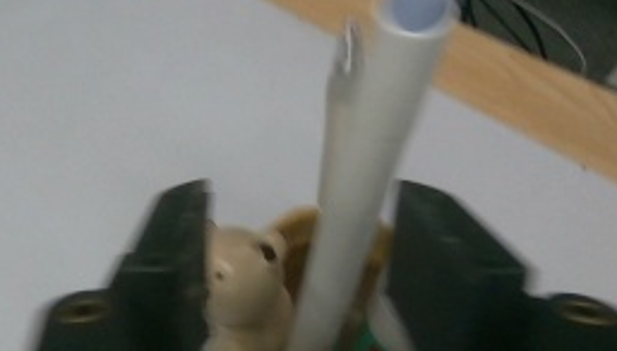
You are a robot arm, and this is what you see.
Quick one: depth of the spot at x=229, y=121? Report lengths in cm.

I'd estimate 30.4 cm.

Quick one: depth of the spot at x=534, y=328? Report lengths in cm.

I'd estimate 7.3 cm.

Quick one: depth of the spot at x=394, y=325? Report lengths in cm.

I'd estimate 11.7 cm.

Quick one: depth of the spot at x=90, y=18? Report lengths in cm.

I'd estimate 36.1 cm.

